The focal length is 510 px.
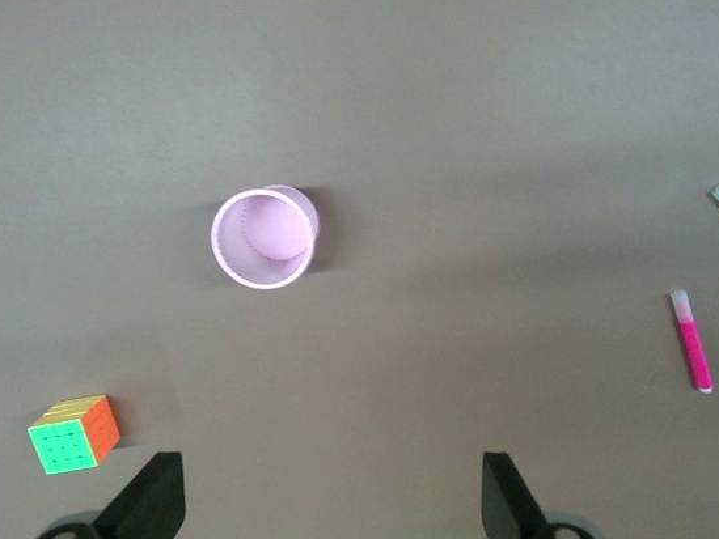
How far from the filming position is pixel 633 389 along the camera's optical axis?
1.934 ft

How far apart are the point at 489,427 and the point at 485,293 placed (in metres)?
0.17

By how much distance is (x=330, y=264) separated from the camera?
556 millimetres

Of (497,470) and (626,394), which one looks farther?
(626,394)

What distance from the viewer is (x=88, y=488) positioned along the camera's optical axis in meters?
0.62

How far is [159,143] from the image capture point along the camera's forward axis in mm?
527

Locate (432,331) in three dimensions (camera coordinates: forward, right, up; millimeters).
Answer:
(573, 83, -71)

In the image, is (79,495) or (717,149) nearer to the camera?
(717,149)

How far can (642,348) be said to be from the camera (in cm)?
57.8

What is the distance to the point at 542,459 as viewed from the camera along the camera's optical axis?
61.1cm

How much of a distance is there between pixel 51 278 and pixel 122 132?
18.1 cm

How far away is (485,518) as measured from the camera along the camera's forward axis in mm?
142

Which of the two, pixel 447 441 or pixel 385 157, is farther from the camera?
pixel 447 441

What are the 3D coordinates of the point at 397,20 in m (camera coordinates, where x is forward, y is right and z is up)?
(0.499, 0.037, 0.241)

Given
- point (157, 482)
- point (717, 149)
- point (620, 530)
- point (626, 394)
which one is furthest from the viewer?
point (620, 530)

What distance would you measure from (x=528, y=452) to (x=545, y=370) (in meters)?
0.11

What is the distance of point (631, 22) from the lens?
499 mm

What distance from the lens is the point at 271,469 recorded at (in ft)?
2.02

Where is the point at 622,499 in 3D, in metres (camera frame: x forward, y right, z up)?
(0.624, 0.335, -0.293)

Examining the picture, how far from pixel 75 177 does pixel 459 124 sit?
40.1cm

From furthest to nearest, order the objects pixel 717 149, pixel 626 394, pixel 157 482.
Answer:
pixel 626 394 → pixel 717 149 → pixel 157 482

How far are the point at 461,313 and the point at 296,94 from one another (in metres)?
0.29

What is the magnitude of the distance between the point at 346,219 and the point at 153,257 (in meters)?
0.21
